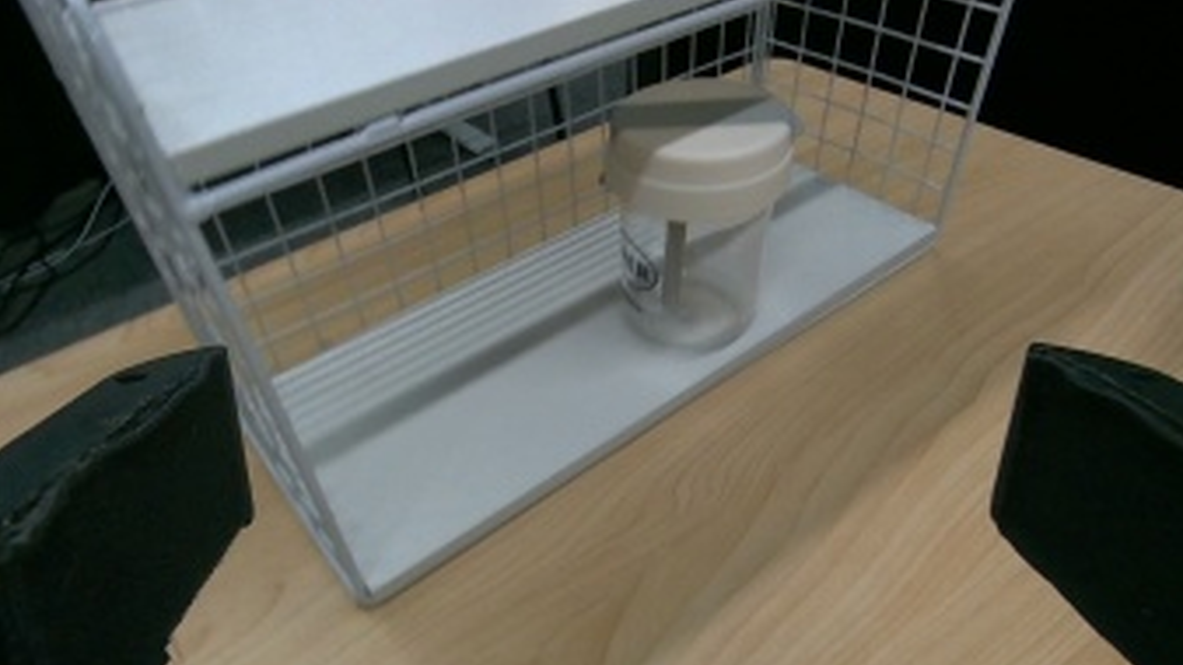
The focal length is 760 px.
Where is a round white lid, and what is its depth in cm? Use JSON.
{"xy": [698, 131], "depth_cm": 32.0}
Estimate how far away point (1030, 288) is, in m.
0.443
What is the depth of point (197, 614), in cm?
31.5
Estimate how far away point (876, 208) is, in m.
0.482
